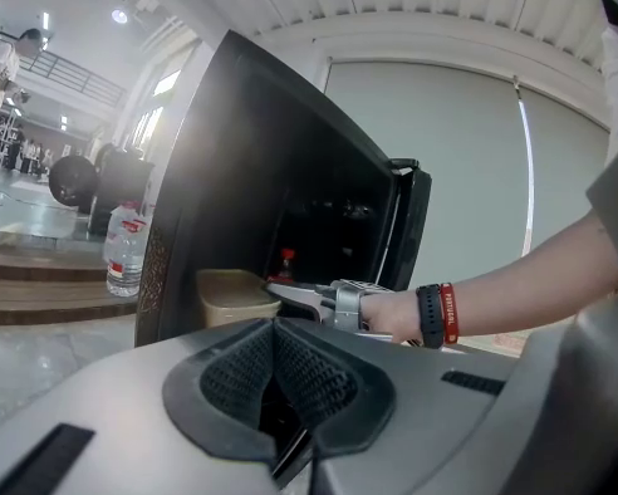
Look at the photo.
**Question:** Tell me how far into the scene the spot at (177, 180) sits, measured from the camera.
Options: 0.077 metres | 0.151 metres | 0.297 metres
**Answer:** 0.151 metres

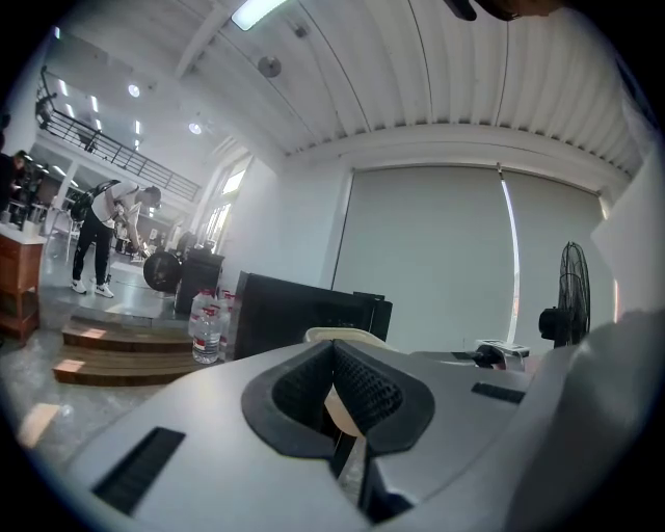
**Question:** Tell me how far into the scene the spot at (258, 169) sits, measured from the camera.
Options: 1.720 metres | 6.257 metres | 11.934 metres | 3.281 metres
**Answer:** 3.281 metres

